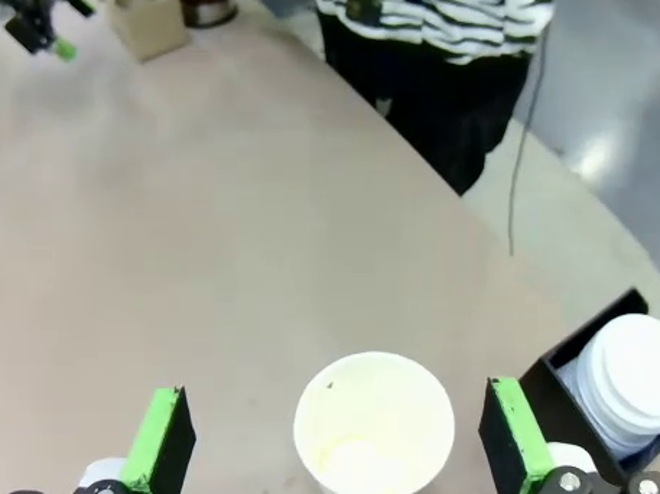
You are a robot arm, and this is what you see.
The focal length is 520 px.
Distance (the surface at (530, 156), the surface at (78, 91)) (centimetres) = 170
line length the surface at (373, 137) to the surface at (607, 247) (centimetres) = 142
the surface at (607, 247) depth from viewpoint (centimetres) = 170
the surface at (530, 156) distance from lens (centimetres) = 193
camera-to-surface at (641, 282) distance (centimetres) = 162
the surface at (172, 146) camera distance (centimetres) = 62
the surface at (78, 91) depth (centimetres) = 69
